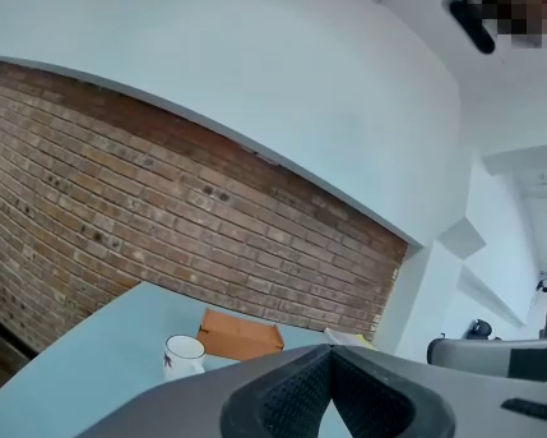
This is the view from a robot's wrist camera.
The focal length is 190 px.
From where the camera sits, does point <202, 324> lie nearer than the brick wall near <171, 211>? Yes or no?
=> yes
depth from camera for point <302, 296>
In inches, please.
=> Around 33.7 inches.
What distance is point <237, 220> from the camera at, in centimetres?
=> Around 83.4 centimetres.
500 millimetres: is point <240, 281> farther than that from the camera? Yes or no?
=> yes
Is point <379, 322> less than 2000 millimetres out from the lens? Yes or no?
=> yes
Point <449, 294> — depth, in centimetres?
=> Around 82.4 centimetres.
